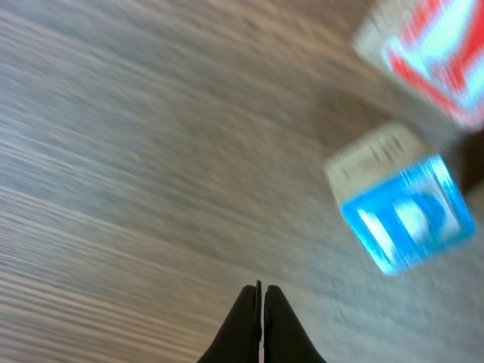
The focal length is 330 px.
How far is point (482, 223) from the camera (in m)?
0.13
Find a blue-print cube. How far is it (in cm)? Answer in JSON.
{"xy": [404, 212], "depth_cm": 9.0}
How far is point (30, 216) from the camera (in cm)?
13.2
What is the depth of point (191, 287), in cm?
14.7
